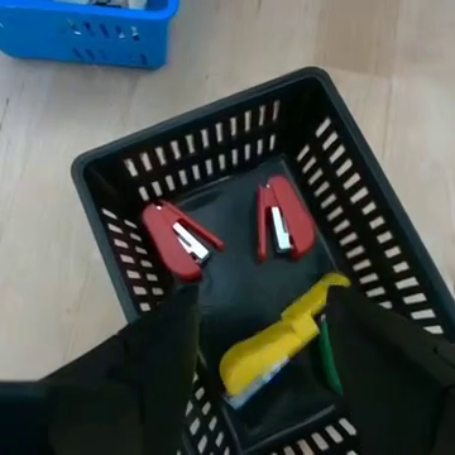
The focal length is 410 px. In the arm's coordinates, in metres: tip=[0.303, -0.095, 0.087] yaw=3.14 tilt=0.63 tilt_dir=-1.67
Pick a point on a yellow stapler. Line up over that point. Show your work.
Yellow stapler: pixel (273, 348)
Spot straight below the gripper: (231, 324)
Error right in the image ≈ 0.017 m
Error up in the image ≈ -0.012 m
Image right, in the arm's axes = (cos(yaw), sin(yaw)) = (cos(3.14), sin(3.14)) = (-1.000, 0.002)
Image up, in the arm's axes = (-sin(yaw), cos(yaw)) = (-0.002, -1.000)
Move = error right × image right + error up × image up = 0.017 × (-1.000, 0.002) + (-0.012) × (-0.002, -1.000) = (-0.017, 0.012) m
Goal = tip + move = (0.303, -0.095) + (-0.017, 0.012) = (0.286, -0.083) m
Length of the move = √((-0.017)² + 0.012²) = 0.021 m
Already lined up (within 0.02 m)? 0.021 ≥ 0.02, so no
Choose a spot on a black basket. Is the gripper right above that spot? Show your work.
Black basket: pixel (372, 240)
Spot straight below the gripper: (231, 324)
Error right in the image ≈ 0.060 m
Error up in the image ≈ 0.034 m
Image right, in the arm's axes = (cos(yaw), sin(yaw)) = (cos(3.14), sin(3.14)) = (-1.000, 0.002)
Image up, in the arm's axes = (-sin(yaw), cos(yaw)) = (-0.002, -1.000)
Move = error right × image right + error up × image up = 0.060 × (-1.000, 0.002) + 0.034 × (-0.002, -1.000) = (-0.060, -0.034) m
Goal = tip + move = (0.303, -0.095) + (-0.060, -0.034) = (0.243, -0.129) m
Length of the move = √((-0.060)² + (-0.034)²) = 0.069 m
Lined up (within 0.02 m)? 0.069 ≥ 0.02, so no
